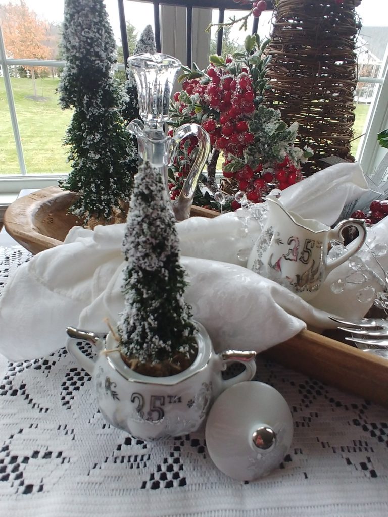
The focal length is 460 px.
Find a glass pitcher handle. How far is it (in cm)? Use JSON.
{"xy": [195, 167], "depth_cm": 52.7}
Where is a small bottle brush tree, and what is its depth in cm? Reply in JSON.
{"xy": [153, 284], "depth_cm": 31.8}
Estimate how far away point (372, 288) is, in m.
0.445
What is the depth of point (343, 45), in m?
0.576
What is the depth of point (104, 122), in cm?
53.6
